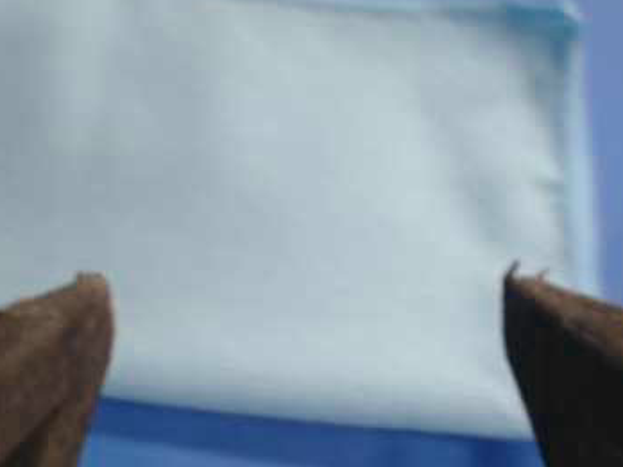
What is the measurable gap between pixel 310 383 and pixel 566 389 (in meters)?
0.17

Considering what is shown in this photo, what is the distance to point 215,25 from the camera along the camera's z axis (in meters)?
0.35

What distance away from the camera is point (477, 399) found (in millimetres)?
304

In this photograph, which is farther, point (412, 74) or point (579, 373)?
point (412, 74)

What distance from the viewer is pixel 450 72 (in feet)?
1.16

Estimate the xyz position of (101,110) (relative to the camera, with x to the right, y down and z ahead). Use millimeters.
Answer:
(-61, -36, 330)

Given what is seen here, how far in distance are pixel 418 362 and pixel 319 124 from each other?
0.08 metres

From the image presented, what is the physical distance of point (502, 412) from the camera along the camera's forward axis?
30.5cm

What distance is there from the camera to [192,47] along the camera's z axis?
345 millimetres

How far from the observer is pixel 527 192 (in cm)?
34.3

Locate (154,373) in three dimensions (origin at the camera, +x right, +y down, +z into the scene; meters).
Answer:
(-0.041, 0.036, 0.293)

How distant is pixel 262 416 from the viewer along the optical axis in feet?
0.97

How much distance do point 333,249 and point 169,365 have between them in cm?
5.8

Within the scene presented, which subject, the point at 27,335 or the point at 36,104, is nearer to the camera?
the point at 27,335

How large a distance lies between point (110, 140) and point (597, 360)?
0.750 ft

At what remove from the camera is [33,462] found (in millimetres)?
126

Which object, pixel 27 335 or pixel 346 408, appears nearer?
pixel 27 335

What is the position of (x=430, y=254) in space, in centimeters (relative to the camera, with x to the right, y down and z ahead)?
(3.3, 0.6, 32.3)

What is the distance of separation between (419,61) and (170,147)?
0.08m

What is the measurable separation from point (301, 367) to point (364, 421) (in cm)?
2.2

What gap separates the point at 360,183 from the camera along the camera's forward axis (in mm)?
330
